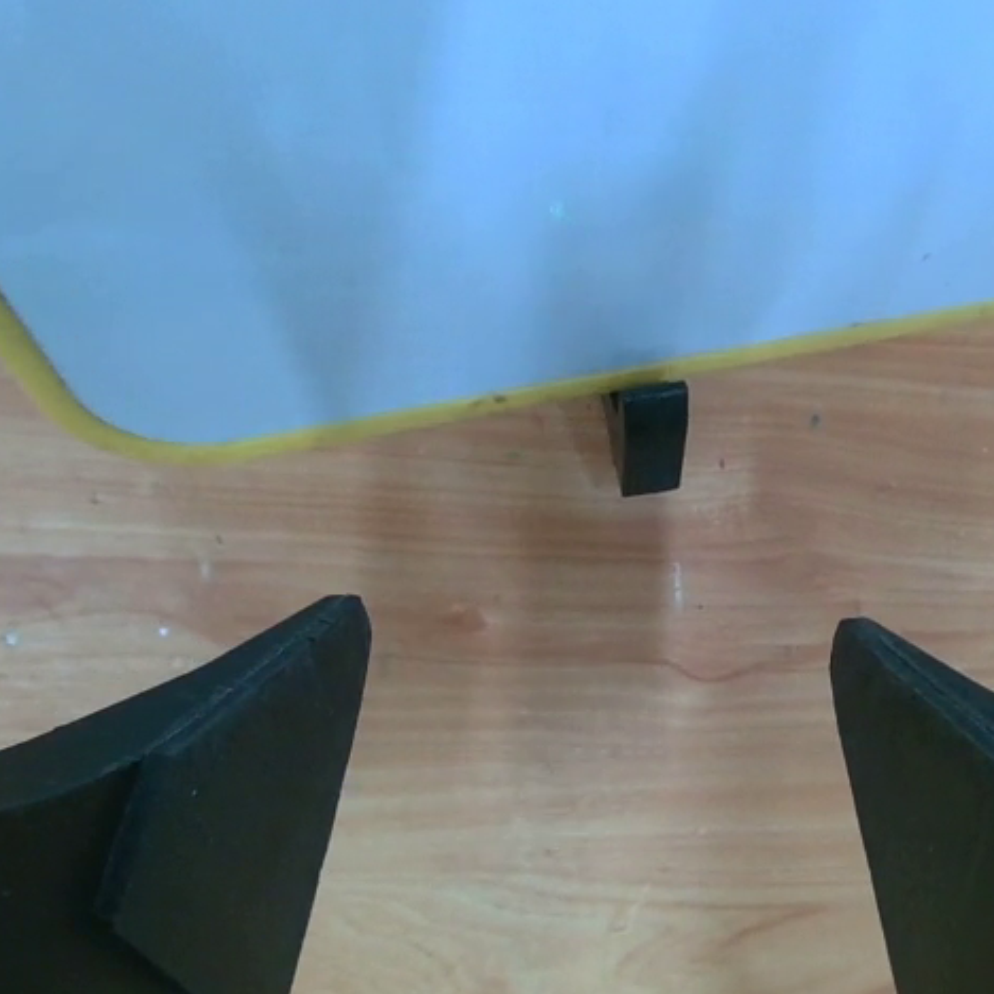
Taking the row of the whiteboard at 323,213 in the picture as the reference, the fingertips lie below it.
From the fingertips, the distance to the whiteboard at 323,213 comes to 3 inches.
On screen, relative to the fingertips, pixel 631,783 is lower.
